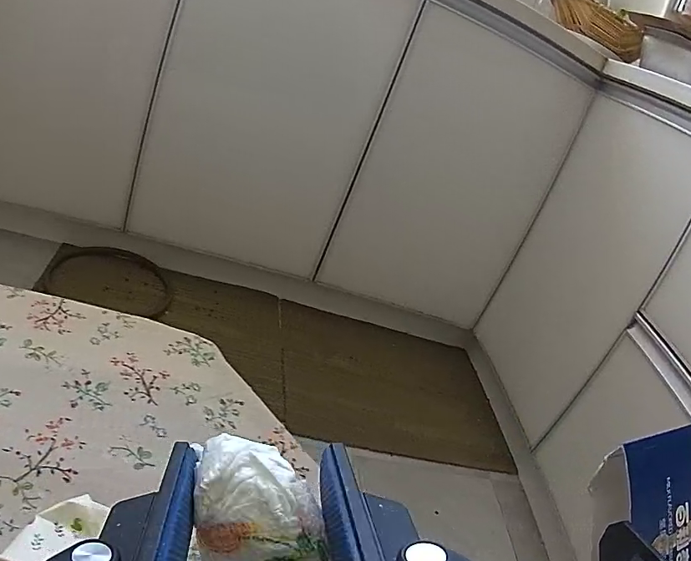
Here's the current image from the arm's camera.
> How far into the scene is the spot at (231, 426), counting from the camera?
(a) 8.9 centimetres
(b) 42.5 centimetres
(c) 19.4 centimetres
(b) 42.5 centimetres
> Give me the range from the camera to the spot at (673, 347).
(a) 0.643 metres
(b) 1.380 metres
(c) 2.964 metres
(a) 0.643 metres
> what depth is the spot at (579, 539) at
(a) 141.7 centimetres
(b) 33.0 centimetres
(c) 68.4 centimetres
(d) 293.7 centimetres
(c) 68.4 centimetres
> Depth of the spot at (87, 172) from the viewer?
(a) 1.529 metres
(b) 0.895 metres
(b) 0.895 metres
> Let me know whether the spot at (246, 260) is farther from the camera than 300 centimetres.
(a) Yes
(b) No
(b) No
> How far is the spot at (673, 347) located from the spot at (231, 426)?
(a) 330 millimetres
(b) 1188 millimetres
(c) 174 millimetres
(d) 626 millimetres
(d) 626 millimetres
